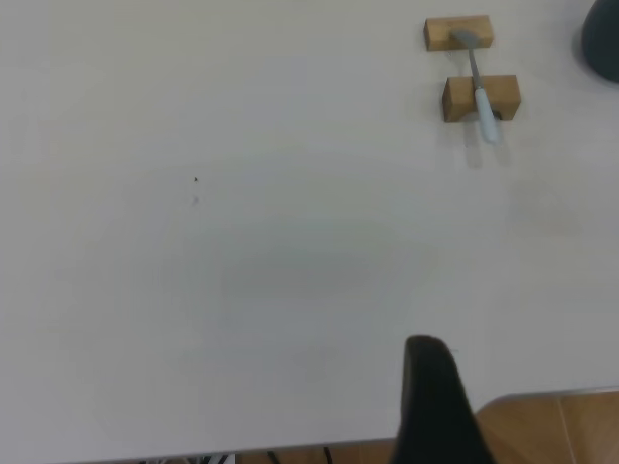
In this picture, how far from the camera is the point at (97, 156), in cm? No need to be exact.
57 cm
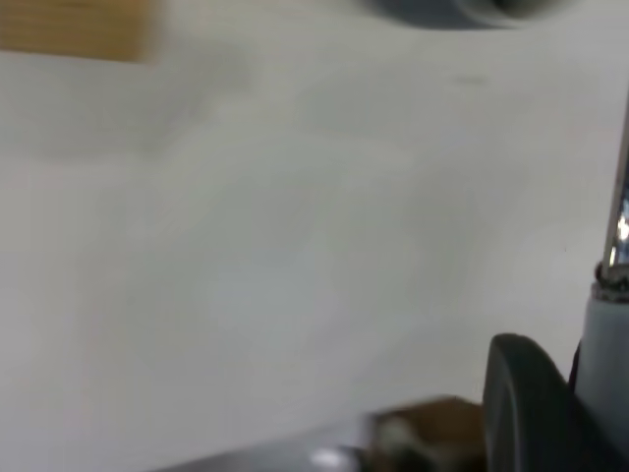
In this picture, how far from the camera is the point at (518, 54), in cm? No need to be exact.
37 cm
